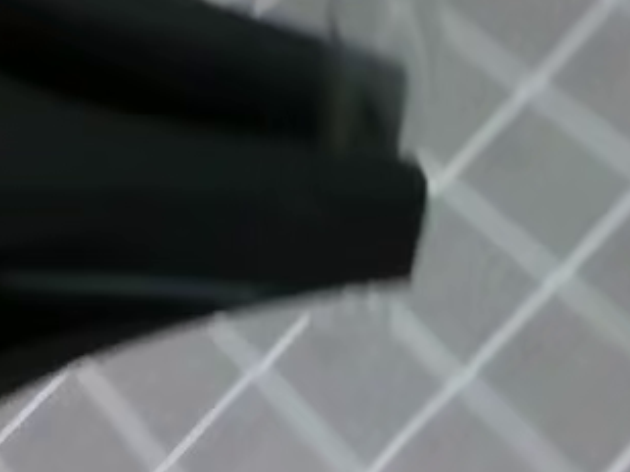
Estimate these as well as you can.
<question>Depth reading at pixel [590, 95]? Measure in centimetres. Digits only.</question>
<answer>36.2</answer>
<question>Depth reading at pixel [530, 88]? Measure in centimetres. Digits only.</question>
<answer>36.9</answer>
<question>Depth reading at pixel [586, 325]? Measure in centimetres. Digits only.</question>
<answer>33.6</answer>
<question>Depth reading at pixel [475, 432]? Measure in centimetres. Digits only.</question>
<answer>33.4</answer>
